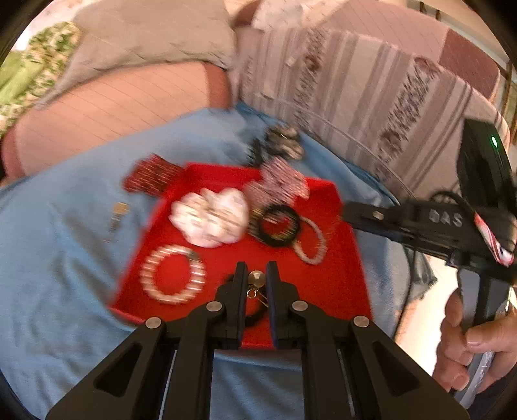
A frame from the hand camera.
### Compared to the red tray at (x=332, y=285), which way vertically is the white scrunchie in the image, down or up?
up

### Across the image, toward the white scrunchie, which way does the red tray at (x=332, y=285) need to go? Left or right?
left

### Looking at the gripper camera image, is the white scrunchie narrower than 7 cm? Return a boolean.
false

